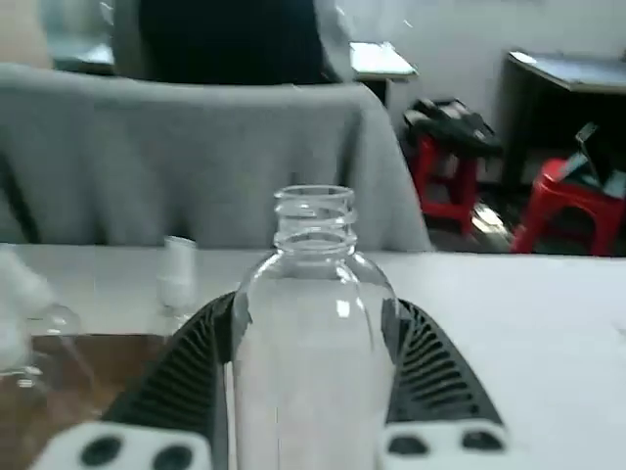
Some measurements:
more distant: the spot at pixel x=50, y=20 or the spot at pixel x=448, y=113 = The spot at pixel x=448, y=113
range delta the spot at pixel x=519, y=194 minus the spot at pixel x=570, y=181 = 61 centimeters
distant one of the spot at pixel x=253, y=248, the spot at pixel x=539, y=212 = The spot at pixel x=539, y=212
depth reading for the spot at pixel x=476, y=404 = 8 centimeters
